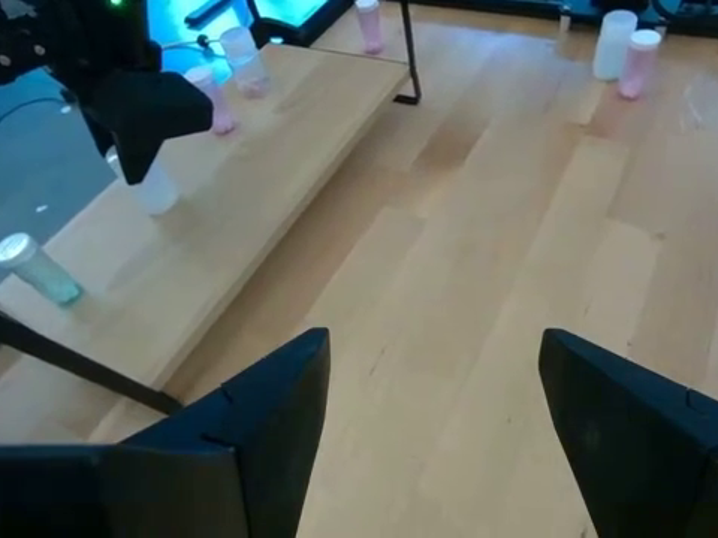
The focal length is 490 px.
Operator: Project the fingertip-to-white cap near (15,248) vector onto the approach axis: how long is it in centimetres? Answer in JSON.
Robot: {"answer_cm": 22.3}
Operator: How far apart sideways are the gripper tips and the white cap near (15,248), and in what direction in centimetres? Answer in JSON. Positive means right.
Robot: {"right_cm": -27.3}
